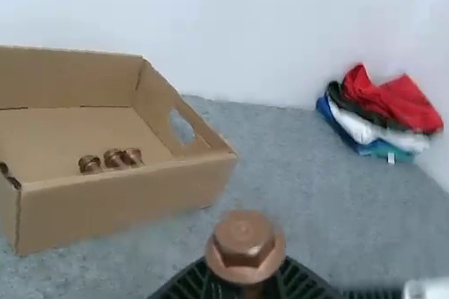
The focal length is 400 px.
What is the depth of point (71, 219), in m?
0.30
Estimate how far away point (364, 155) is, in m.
0.69
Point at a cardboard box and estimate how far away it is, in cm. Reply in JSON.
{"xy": [59, 106], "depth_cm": 43.8}
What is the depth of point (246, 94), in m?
0.65
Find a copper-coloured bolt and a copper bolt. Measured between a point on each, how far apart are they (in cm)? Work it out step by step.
Copper-coloured bolt: at (89, 164), depth ≈ 37.2 cm
Copper bolt: at (113, 157), depth ≈ 39.1 cm
Gap across the image ≈ 1.7 cm
Depth gap = 39.1 − 37.2 = 1.9 cm
Distance = √(gap across the image² + depth gap²) = √(1.7² + 1.9²) = 2.5 cm
